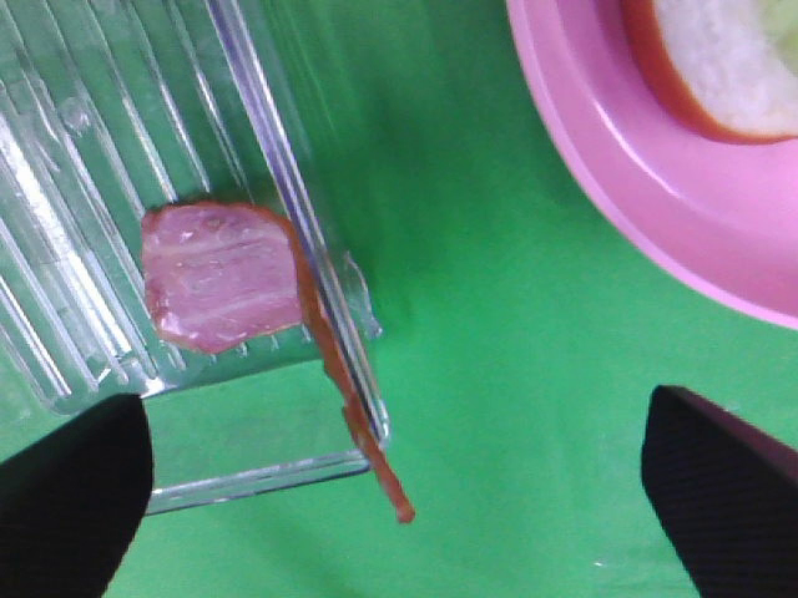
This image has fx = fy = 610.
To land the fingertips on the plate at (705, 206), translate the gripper eight centimetres right, three centimetres up and six centimetres forward.
